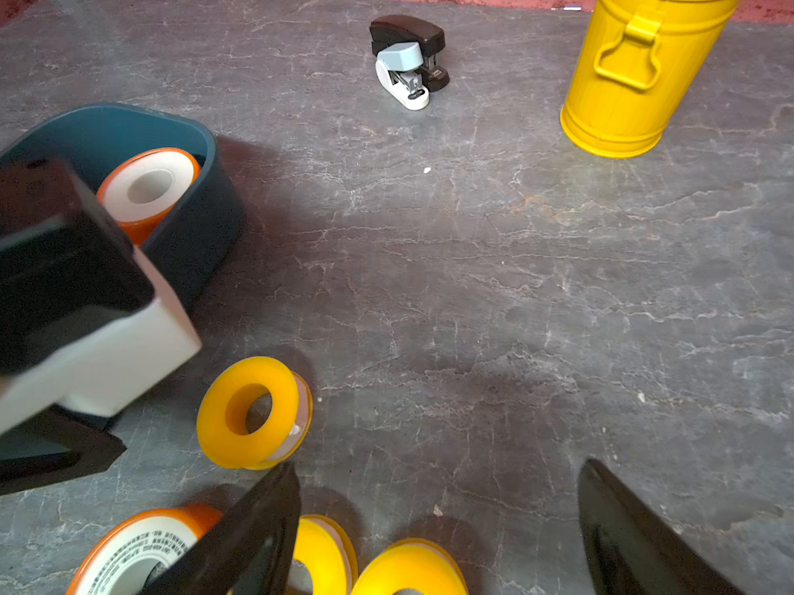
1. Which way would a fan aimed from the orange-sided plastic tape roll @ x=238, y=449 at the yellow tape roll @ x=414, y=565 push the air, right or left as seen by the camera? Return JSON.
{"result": "right"}
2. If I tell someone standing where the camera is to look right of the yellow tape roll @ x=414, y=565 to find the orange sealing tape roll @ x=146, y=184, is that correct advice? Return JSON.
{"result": "no"}
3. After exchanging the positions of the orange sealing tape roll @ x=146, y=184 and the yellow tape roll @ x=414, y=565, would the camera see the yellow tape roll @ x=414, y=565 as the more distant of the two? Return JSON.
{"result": "yes"}
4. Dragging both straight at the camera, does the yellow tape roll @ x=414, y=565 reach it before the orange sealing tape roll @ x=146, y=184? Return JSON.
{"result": "yes"}
